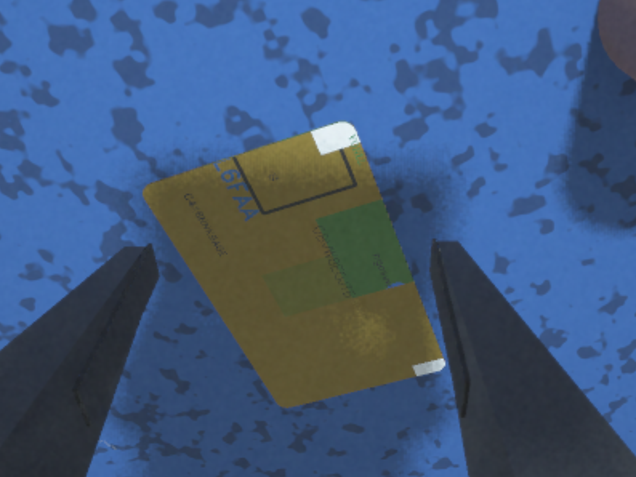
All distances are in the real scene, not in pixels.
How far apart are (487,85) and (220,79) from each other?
5.8 centimetres

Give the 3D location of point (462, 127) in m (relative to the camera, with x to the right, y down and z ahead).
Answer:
(0.033, -0.025, 0.120)

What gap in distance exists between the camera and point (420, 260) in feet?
0.47

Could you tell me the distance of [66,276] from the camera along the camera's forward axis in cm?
15.1

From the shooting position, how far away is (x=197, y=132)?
124 millimetres

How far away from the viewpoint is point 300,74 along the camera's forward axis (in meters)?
0.12

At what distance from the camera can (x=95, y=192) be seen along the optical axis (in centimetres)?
13.6

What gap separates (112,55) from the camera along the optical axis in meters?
0.12

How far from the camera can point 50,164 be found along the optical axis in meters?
0.13

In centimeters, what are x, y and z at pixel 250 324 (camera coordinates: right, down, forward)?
(-1.8, 2.3, 15.8)

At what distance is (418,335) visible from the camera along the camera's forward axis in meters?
0.16
